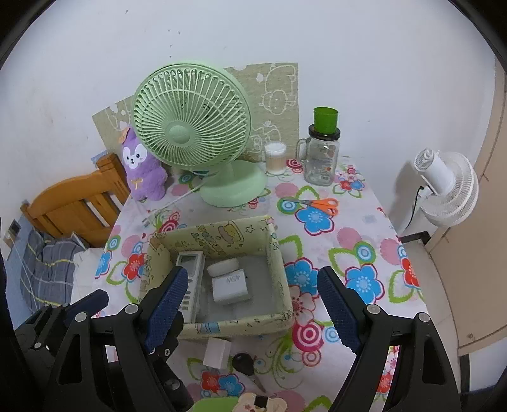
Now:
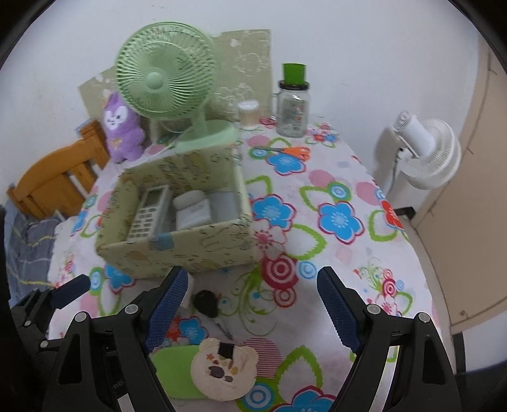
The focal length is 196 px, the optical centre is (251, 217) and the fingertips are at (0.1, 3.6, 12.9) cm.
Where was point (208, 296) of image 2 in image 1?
[245, 358]
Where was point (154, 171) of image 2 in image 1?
[186, 238]
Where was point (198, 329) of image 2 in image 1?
[236, 384]
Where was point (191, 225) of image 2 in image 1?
[228, 297]
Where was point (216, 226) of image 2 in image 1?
[261, 321]
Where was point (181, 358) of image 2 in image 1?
[221, 407]
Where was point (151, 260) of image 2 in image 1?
[196, 335]
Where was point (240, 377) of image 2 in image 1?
out of view
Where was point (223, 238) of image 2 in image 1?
[266, 327]
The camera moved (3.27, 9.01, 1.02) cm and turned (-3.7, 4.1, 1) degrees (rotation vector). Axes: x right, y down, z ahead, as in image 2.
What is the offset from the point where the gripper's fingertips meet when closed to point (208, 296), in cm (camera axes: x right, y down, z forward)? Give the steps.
Match in image 1: (245, 358)
Lens distortion: too large to triangulate
Depth ≈ 23.4 cm
Right of the camera ≈ -5.6 cm
Down from the camera ≈ 10.3 cm
Offset = (right, down, depth) − fingertips = (-5.6, 10.3, 23.4) − (0.1, 3.6, 12.9) = (-5.7, 6.7, 10.5) cm
Would closing now pinch that exact spot? no
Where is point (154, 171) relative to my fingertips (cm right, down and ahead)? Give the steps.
Match in image 1: (186, 238)
Lens distortion: too large to triangulate
Depth ≈ 28.0 cm
Right of the camera ≈ -15.7 cm
Down from the camera ≈ -7.3 cm
Offset = (right, down, depth) − fingertips = (-15.7, -7.3, 28.0) − (0.1, 3.6, 12.9) = (-15.8, -10.9, 15.1) cm
Would closing now pinch that exact spot? no
